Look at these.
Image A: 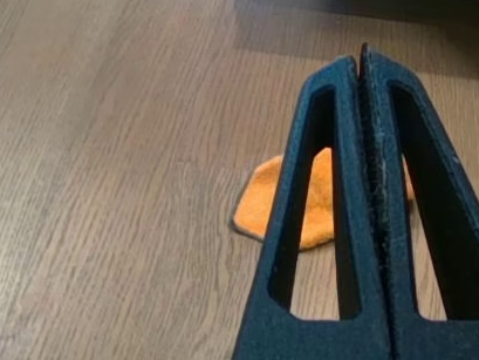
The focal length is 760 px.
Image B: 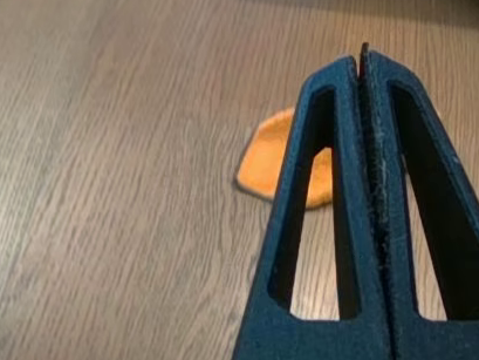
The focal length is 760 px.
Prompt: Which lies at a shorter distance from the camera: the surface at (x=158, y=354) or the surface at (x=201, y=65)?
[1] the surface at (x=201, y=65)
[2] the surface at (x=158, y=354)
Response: [2]

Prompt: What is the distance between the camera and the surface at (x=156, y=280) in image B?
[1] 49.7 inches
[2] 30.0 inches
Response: [2]

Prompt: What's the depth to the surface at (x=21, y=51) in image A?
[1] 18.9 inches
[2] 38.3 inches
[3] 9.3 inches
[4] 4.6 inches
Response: [2]

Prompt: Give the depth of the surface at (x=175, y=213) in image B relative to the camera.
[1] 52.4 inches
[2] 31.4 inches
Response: [2]

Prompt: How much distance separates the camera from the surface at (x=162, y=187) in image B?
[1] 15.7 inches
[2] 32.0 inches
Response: [2]

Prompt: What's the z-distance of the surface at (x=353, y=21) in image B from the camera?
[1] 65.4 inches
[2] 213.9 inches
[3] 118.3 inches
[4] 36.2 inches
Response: [4]

